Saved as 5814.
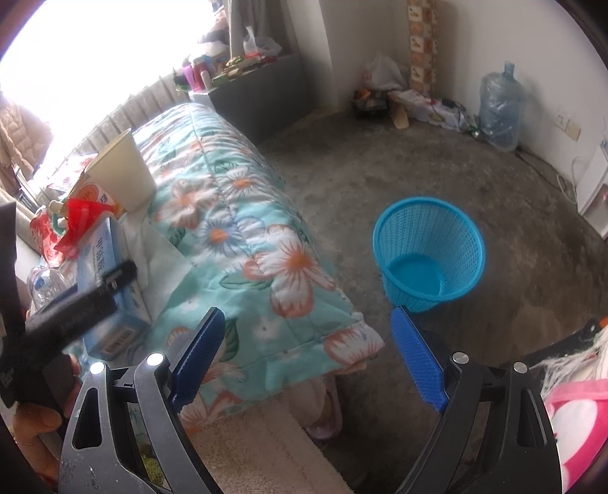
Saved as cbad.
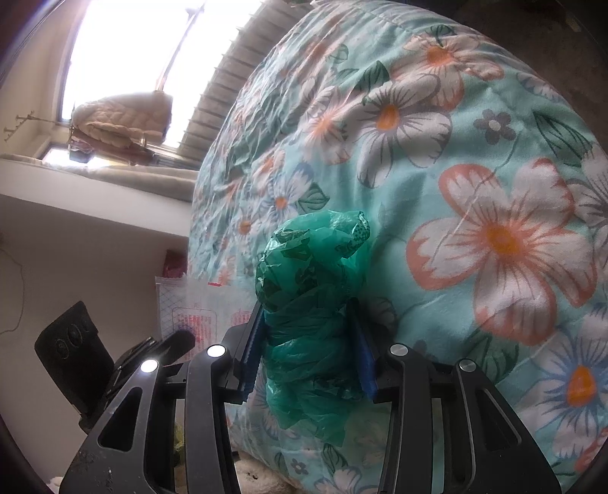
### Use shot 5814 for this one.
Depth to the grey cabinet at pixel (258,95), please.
Roughly 0.986 m from the viewpoint.

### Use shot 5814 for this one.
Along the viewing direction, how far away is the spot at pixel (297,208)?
The spot at pixel (297,208) sits about 0.874 m away.

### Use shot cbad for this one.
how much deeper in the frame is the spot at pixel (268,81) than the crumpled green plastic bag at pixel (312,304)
0.160 m more distance.

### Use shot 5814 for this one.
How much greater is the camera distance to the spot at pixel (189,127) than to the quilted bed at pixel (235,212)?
It's 0.112 m deeper.

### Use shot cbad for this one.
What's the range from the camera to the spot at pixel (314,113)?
0.168 m from the camera.

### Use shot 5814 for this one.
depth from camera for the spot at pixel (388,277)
It's 0.431 m away.

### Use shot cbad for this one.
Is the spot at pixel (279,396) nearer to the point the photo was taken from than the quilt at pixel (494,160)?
no

